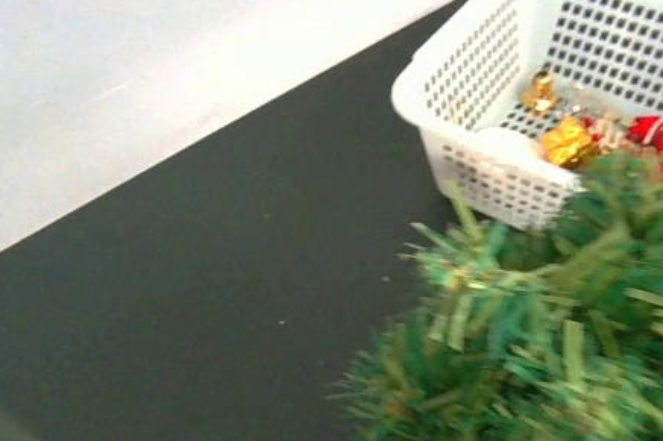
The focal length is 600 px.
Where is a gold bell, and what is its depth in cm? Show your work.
Pixel: (537, 96)
Opposite edges: (529, 108), (553, 80)
Apparent span = √((553 - 529)² + (108 - 80)²) = 37 px
True span ≈ 3.3 cm
Depth = focal length · true span / apparent span = 600 · 3.3 / 37 = 53.5 cm
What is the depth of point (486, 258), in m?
0.136
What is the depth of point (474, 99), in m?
0.518
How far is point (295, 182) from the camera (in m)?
0.513
